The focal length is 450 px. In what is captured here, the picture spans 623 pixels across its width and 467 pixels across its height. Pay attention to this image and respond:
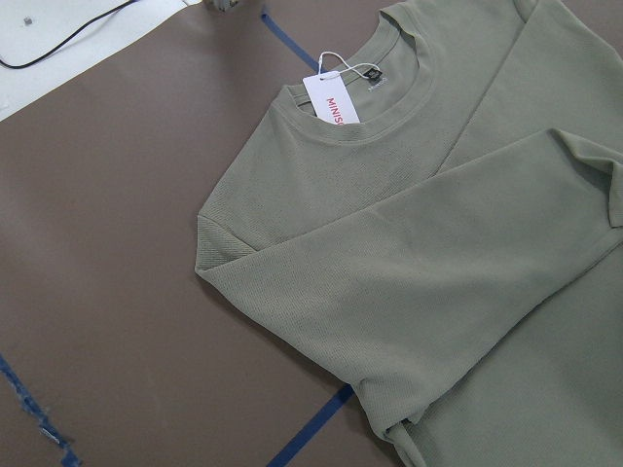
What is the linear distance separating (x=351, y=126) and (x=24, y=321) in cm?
34.0

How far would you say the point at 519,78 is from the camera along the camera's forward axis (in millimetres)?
502

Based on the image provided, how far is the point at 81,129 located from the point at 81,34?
0.842 ft

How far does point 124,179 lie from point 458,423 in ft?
1.181

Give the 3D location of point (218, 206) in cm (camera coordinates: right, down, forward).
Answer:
(-8.5, -2.7, 41.4)

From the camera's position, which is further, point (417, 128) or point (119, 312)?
point (417, 128)

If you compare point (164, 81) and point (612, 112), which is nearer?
point (164, 81)

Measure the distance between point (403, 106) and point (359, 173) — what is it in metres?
0.097

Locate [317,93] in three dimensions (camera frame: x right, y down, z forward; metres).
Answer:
(0.006, -0.148, 0.471)

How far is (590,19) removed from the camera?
552 millimetres

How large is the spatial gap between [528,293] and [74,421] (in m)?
0.388

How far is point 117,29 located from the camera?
0.614 metres

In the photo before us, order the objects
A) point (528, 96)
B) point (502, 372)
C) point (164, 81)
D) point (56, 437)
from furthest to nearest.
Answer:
point (528, 96) > point (164, 81) > point (502, 372) > point (56, 437)

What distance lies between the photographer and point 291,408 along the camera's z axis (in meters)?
0.360

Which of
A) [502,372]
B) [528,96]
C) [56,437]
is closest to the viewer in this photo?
[56,437]

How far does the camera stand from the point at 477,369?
0.383 metres

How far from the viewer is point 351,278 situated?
1.309 feet

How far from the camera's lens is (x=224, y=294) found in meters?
0.382

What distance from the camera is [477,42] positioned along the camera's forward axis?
51.9cm

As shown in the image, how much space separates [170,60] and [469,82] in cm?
32.1

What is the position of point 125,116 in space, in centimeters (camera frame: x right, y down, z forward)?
(-18.3, -11.7, 44.3)

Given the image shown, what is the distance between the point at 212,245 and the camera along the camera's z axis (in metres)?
0.401

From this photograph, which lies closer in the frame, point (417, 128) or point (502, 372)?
point (502, 372)
